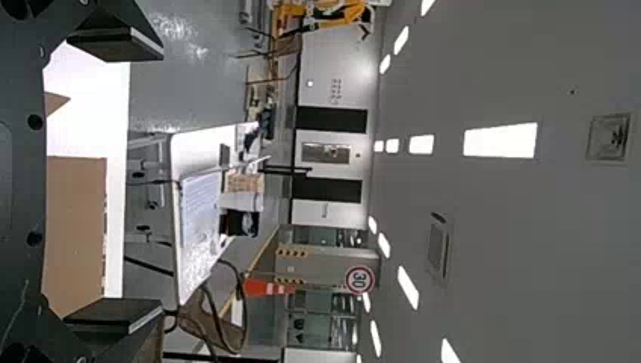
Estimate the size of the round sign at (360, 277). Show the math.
Real span: about 43.5 cm
Edge pixels: (360, 266), (360, 294)
Span in pixels = 294 - 266 = 28 px
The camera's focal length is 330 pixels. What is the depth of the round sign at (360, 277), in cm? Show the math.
Distance = focal length * real span / span in pixels = 330 * 43.5 / 28 = 512.7 cm
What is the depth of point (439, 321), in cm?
404.0
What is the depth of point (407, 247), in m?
5.722
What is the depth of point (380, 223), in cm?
849.1
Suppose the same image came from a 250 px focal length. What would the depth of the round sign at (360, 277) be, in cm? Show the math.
Distance = focal length * real span / span in pixels = 250 * 43.5 / 28 = 388.4 cm
